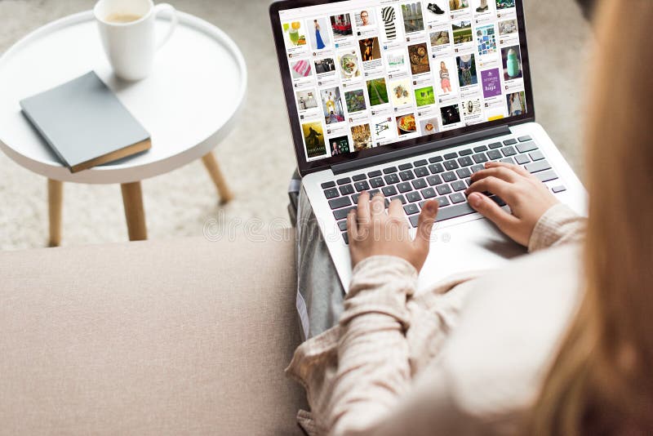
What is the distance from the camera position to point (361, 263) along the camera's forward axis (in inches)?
27.8

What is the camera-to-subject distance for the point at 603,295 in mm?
363

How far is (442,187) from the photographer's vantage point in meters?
0.86

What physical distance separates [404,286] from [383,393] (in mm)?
133

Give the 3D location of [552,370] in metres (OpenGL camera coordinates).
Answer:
(0.14, -0.09, -0.38)

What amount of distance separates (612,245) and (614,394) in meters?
0.09

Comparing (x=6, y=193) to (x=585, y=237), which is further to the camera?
(x=6, y=193)

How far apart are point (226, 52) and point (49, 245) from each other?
2.08ft

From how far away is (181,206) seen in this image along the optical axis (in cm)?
153

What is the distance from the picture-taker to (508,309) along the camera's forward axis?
0.42 m

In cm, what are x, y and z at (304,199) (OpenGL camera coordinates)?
(-3, 3, -88)

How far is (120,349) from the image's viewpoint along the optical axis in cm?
79

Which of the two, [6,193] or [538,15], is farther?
[538,15]

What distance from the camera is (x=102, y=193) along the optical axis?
1.54 m

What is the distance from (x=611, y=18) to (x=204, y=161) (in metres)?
1.15

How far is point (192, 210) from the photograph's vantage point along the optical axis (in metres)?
1.53

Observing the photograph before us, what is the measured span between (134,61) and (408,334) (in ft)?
2.45

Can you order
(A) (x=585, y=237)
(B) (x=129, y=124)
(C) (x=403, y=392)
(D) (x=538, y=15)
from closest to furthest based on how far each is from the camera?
(A) (x=585, y=237)
(C) (x=403, y=392)
(B) (x=129, y=124)
(D) (x=538, y=15)

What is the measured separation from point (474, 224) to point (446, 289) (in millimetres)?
168

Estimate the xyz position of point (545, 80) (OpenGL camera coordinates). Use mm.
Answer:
(645, 405, -1793)

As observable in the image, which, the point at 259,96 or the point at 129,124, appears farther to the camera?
the point at 259,96

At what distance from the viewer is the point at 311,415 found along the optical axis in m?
0.71

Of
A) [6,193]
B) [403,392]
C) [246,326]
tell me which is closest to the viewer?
[403,392]
